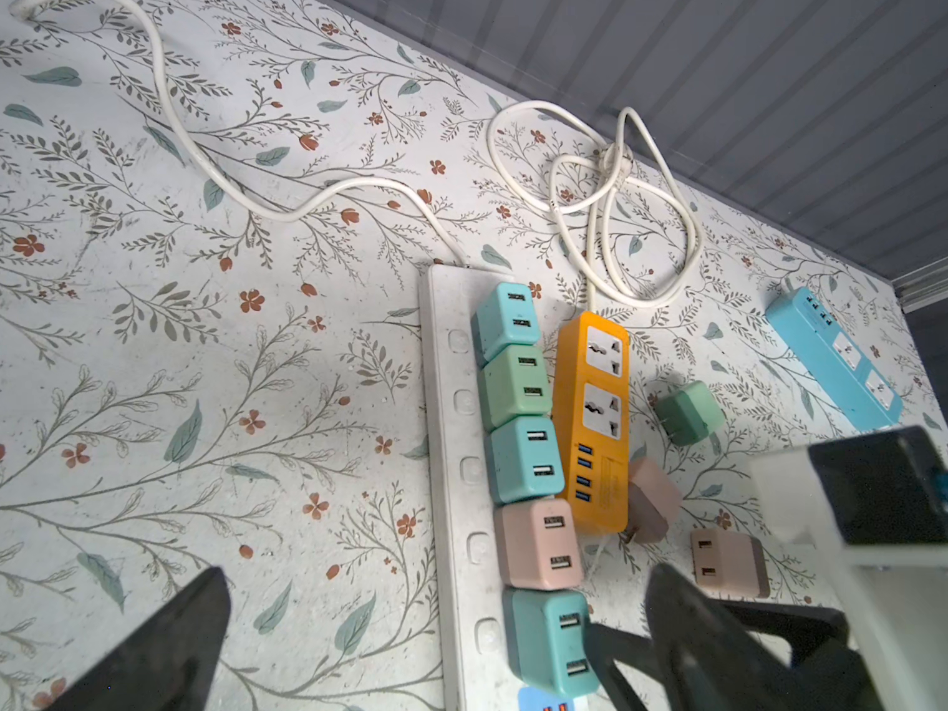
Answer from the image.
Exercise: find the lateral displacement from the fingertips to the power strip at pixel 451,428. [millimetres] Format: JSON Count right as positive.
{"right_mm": 11}
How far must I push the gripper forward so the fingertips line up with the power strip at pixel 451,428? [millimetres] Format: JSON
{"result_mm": 159}
